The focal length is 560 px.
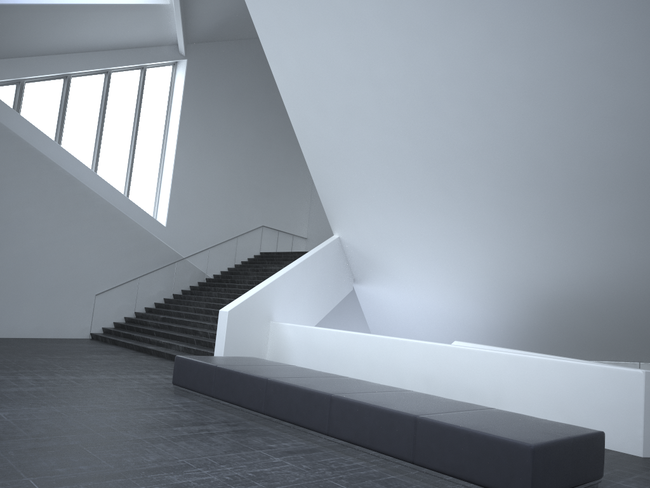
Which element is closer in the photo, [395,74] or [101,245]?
[395,74]

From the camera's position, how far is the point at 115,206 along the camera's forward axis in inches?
671

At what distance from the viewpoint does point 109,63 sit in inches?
659

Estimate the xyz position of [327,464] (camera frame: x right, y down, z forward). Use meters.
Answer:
(0.03, 2.13, 5.45)

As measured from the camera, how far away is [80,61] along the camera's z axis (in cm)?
1591

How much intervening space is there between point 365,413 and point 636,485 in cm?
286

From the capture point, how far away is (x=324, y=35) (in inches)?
432

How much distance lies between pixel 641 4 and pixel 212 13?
1472 centimetres

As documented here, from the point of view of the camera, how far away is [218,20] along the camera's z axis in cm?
1912

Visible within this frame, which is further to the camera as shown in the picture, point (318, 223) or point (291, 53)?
point (318, 223)

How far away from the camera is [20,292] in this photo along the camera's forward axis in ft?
47.8

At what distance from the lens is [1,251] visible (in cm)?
1414

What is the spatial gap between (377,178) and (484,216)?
2.86m

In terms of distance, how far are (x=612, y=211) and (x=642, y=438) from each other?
3563mm

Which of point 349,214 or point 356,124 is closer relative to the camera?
point 356,124

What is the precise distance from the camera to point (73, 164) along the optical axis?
15810 mm

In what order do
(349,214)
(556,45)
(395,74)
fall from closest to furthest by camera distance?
(556,45)
(395,74)
(349,214)

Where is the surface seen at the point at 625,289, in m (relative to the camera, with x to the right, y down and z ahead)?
(5.38, 0.81, 10.07)

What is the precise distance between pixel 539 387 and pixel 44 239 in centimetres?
1289

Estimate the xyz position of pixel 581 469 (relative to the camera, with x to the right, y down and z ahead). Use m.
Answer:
(2.31, 2.03, 5.07)

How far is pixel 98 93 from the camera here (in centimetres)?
1713

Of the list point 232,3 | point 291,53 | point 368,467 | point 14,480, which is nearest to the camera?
point 14,480

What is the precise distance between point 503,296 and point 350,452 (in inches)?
322
